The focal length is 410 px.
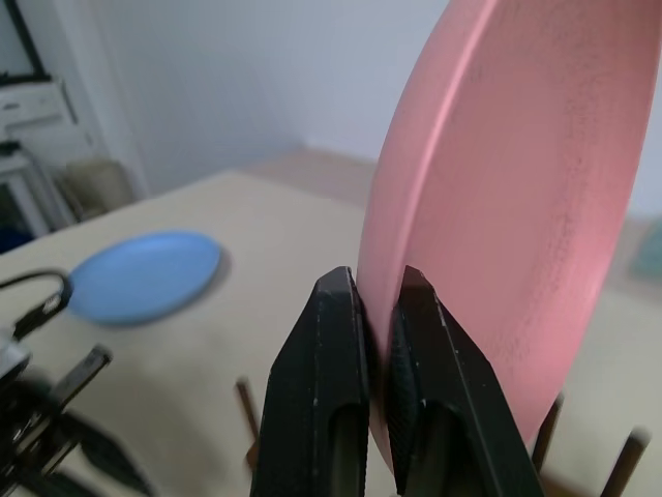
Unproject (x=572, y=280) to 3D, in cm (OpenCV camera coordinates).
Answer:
(11.5, 1.5, 18.9)

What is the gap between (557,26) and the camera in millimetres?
120

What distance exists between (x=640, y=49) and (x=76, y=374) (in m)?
0.31

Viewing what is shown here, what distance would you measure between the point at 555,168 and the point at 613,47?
45 mm

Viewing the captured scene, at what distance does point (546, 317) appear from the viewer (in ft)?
0.62

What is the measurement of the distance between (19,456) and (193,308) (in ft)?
0.87

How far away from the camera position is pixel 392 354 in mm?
69

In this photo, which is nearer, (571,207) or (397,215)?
(397,215)

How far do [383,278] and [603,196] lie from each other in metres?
0.17

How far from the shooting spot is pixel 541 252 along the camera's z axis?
181 millimetres

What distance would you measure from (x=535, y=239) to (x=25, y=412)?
0.858 feet

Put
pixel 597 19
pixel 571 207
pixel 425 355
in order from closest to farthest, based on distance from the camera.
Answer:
pixel 425 355
pixel 597 19
pixel 571 207

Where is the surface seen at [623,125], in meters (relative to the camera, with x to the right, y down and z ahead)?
(0.125, -0.051, 0.169)

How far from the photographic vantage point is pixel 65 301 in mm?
228

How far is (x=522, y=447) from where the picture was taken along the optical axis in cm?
5.7

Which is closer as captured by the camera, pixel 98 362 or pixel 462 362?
pixel 462 362

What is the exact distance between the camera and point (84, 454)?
22.4cm

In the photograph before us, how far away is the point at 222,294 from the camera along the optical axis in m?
0.48

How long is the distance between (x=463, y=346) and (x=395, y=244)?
0.02m

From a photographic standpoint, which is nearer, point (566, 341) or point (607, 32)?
point (607, 32)

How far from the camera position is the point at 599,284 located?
7.41 inches

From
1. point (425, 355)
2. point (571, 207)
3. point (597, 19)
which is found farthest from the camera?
point (571, 207)

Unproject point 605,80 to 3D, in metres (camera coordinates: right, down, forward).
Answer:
(0.105, -0.063, 0.152)
